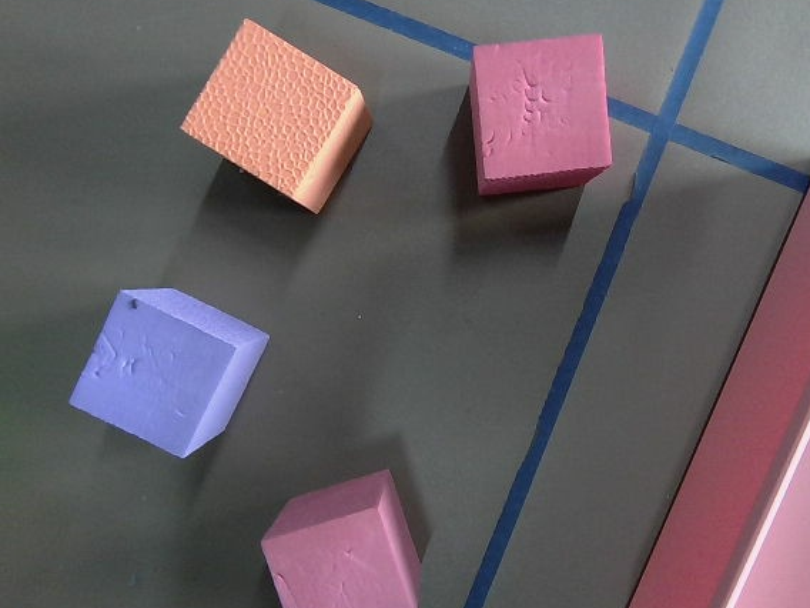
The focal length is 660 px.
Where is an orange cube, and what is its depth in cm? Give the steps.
Position in the image: (274, 110)
Edges: (213, 74), (350, 158)
Span in the image = sqrt((350 - 213)**2 + (158 - 74)**2) = 161 px
Physical span ~ 7.7 cm
Distance = focal length * physical span / span in the image = 660 * 7.7 / 161 = 31.6 cm
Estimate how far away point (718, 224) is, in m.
0.37
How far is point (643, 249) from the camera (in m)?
0.37
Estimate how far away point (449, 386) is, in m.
0.37
